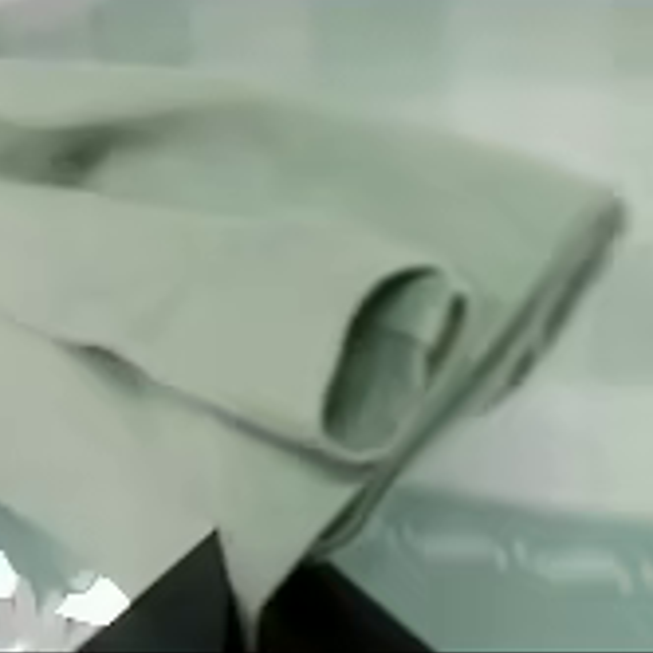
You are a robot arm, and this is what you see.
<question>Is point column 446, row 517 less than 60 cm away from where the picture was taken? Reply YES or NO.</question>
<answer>YES</answer>
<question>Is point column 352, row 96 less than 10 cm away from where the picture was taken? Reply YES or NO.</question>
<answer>NO</answer>
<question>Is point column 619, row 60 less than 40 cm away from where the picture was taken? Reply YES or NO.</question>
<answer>YES</answer>
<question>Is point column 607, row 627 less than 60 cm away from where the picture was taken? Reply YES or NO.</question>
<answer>YES</answer>
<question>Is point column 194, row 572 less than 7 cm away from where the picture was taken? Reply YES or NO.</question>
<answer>NO</answer>
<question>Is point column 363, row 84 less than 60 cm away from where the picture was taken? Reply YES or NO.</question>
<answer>YES</answer>
